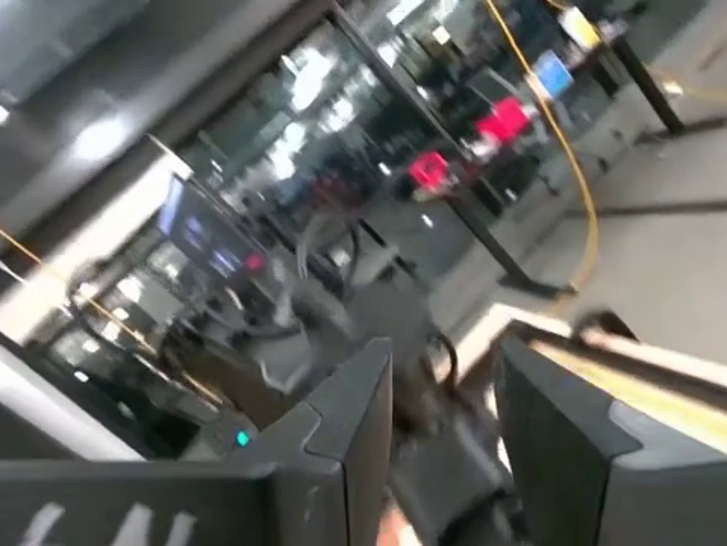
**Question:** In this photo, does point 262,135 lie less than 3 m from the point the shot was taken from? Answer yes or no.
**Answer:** No.

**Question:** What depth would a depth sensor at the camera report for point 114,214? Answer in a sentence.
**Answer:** Measured from the camera, point 114,214 is 3.6 m away.

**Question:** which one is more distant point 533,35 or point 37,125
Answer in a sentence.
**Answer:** As for point 533,35 and point 37,125, the farther away is point 533,35.

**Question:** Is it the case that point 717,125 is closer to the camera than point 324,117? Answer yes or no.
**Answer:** Yes.

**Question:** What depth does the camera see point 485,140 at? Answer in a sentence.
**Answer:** Point 485,140 sits 2.6 m from the camera.

